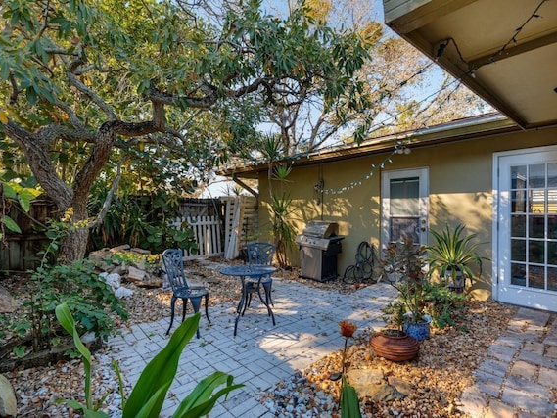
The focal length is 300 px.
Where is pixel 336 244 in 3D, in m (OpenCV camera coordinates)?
(1.15, 0.69, 5.81)

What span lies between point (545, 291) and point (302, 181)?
4.63 metres

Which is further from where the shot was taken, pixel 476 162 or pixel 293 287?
pixel 293 287

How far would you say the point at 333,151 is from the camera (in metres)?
5.51

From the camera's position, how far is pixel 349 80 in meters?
3.74

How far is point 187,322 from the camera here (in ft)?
4.50

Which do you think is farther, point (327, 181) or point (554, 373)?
point (327, 181)

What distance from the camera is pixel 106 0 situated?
4.72 meters

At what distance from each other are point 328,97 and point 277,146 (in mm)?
2649

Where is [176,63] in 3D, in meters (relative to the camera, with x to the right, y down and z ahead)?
(-1.19, -1.71, 3.54)

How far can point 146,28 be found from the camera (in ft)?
14.8

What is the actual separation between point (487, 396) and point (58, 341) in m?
3.36

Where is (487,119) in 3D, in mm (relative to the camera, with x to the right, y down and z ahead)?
(2687, -1141, 3695)

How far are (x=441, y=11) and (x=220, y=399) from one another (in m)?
2.69

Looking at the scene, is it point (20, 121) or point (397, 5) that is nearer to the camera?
point (397, 5)

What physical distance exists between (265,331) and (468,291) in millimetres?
3129

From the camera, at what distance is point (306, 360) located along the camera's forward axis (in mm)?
2607

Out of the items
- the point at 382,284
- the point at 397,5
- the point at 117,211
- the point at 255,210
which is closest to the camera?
the point at 397,5

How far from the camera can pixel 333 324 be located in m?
3.46

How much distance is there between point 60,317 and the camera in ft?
4.76

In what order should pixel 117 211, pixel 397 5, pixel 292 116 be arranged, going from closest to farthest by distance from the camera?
pixel 397 5 → pixel 117 211 → pixel 292 116

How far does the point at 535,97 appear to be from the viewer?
2.88 m

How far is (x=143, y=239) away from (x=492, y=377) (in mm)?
6383
